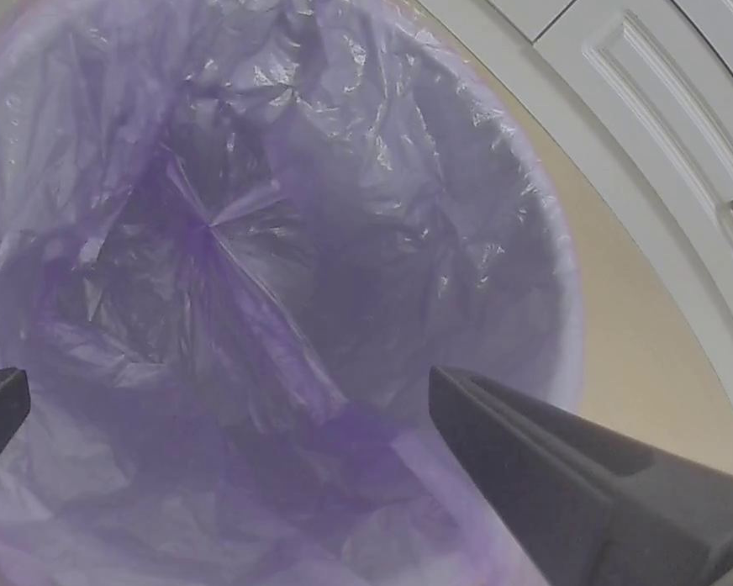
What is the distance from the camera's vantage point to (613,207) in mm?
678

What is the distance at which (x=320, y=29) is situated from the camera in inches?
6.61

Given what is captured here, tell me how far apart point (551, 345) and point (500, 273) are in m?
0.04

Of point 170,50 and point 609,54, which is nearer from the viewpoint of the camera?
point 170,50

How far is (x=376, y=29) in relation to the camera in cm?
17.3

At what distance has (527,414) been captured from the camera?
0.08 m

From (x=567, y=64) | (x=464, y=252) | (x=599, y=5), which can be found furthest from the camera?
(x=567, y=64)

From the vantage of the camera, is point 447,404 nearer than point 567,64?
Yes

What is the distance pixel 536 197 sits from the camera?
0.20 m

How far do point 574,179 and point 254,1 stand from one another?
62.7cm

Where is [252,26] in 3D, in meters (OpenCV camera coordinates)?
(-0.043, -0.110, 0.156)

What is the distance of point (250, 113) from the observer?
0.19 meters

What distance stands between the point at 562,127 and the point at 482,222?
1.745 ft

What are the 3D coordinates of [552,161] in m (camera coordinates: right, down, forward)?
(0.286, -0.179, 0.644)

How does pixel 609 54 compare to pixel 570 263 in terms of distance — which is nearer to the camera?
pixel 570 263

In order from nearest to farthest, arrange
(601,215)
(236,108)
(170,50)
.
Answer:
(170,50), (236,108), (601,215)

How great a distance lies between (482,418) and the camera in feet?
0.30

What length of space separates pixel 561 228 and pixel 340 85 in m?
0.12

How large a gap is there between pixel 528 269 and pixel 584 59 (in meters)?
0.51

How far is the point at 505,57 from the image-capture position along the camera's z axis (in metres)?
0.61

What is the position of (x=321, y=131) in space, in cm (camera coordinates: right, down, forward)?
(-1.9, -7.6, 20.0)

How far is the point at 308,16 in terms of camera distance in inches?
6.40
